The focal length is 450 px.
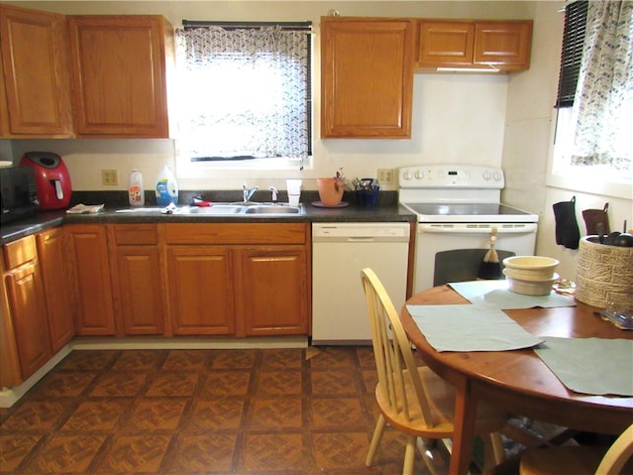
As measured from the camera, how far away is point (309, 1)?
290cm

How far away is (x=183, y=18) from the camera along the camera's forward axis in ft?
9.54

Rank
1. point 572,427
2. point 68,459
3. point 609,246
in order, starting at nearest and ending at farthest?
1. point 572,427
2. point 609,246
3. point 68,459

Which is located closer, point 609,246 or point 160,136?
point 609,246

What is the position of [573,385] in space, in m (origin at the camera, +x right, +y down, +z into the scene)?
(0.60, 0.34, 1.04)

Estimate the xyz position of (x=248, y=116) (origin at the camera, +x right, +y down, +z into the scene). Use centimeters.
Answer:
(-46, -82, 303)

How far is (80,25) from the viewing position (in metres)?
2.62

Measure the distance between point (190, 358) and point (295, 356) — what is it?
638mm

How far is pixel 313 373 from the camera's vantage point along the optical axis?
255 centimetres

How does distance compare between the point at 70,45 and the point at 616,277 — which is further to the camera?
the point at 70,45

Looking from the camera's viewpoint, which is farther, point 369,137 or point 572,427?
point 369,137

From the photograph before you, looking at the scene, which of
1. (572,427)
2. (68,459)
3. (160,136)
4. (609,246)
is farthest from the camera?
(160,136)

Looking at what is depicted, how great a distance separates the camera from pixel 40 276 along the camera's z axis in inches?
93.3

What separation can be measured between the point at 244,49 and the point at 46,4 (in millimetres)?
1302

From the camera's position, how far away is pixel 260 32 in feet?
9.53

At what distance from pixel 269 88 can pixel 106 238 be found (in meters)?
1.40

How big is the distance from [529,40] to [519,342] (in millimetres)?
2251

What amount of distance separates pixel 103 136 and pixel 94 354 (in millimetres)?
1351

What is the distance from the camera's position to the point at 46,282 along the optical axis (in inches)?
95.3

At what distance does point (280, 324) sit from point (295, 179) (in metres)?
0.99

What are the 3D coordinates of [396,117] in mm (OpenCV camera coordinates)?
(499, -746, 2794)

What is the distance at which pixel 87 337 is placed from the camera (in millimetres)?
2825

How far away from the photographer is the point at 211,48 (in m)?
2.92
